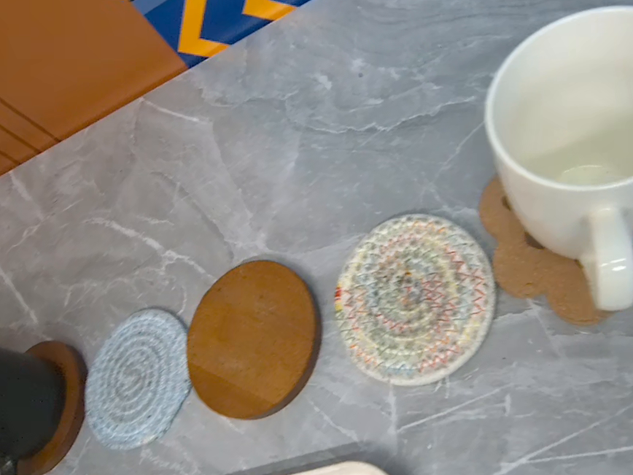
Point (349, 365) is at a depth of 319 mm.
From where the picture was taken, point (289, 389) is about 318 mm away.
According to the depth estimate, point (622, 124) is 249 mm from the camera.
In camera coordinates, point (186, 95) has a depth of 512 mm.
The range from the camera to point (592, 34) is 221 mm.
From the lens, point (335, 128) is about 404 mm away.
